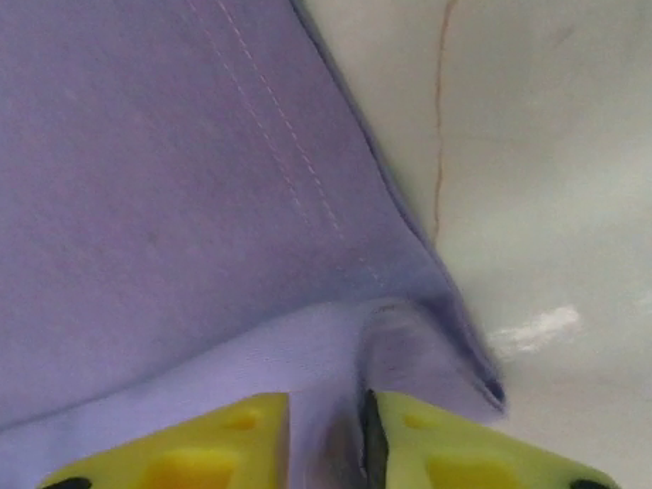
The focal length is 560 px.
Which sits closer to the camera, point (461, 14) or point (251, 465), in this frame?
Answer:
point (251, 465)
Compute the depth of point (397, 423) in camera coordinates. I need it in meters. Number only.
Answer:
0.080
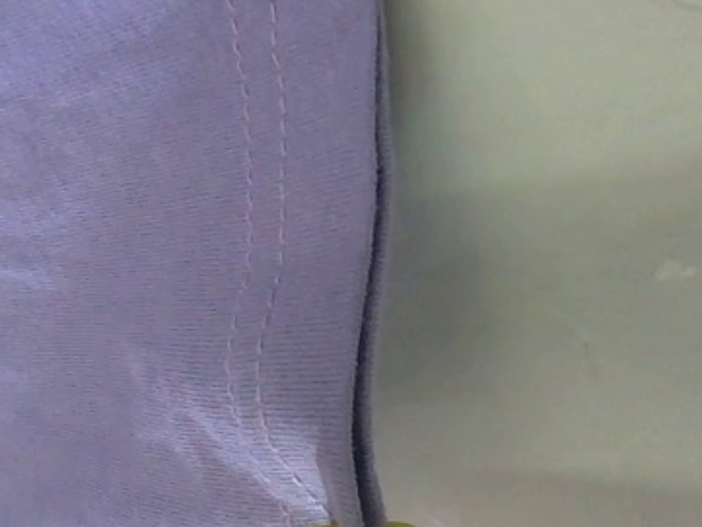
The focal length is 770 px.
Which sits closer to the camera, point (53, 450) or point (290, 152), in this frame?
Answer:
point (290, 152)
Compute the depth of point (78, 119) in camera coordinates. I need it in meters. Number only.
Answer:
0.116
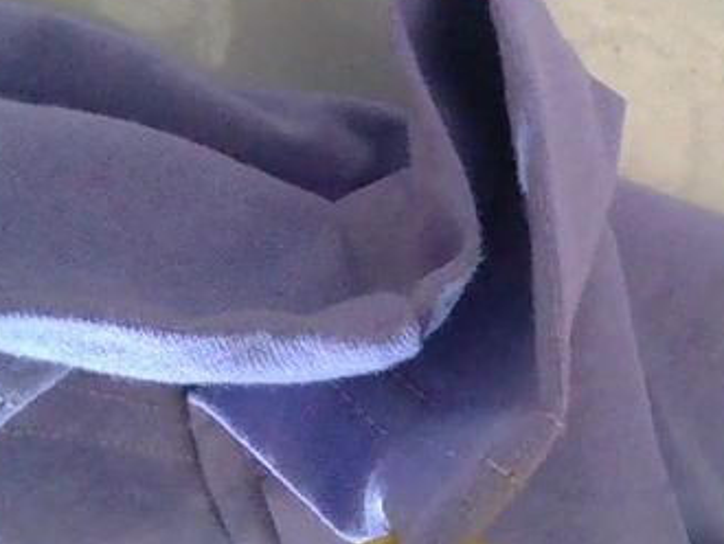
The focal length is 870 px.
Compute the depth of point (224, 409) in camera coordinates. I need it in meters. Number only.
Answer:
0.130
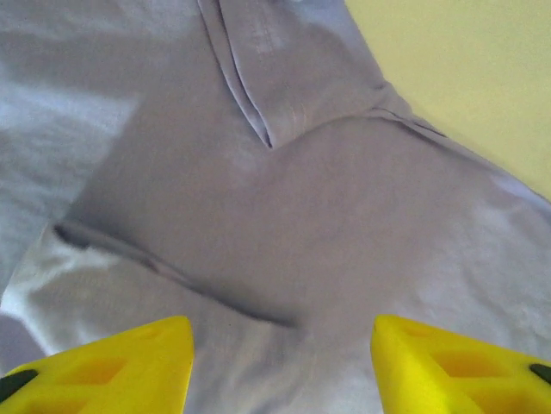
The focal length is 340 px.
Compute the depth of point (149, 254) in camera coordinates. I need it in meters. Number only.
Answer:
0.172
